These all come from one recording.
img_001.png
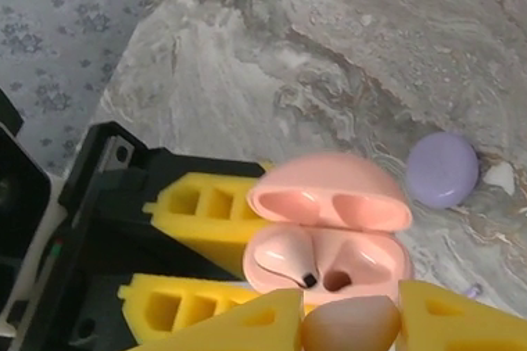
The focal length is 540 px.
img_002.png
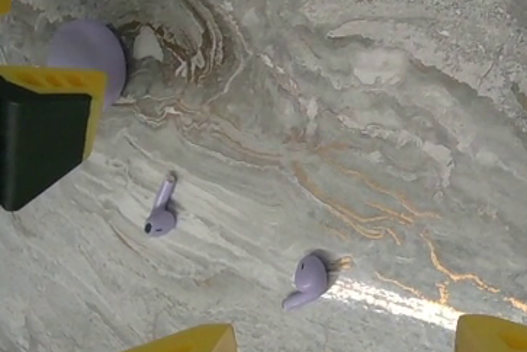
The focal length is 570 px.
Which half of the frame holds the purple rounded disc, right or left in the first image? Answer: right
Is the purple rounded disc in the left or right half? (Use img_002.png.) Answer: left
